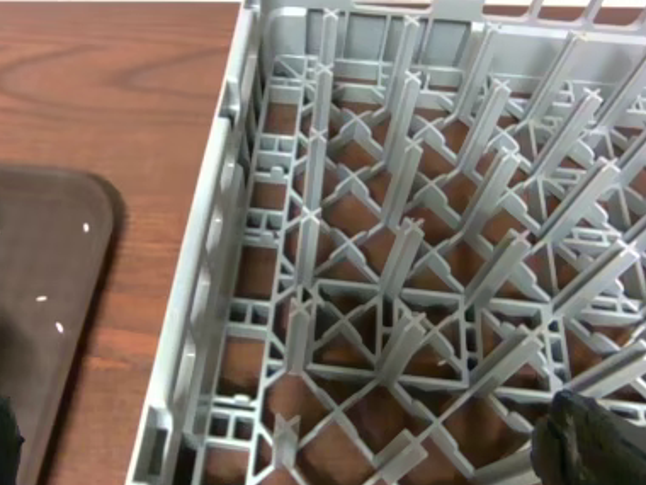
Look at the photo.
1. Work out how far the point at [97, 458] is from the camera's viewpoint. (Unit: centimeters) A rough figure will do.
The depth is 30 centimeters.
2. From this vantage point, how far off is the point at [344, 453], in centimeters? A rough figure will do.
31 centimeters or so.
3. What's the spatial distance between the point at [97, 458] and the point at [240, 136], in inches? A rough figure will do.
Best guess: 8 inches.
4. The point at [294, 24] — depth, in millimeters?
It's 427 millimeters away.
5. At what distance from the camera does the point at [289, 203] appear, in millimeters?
It's roughly 378 millimeters from the lens.
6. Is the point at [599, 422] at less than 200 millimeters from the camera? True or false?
True.
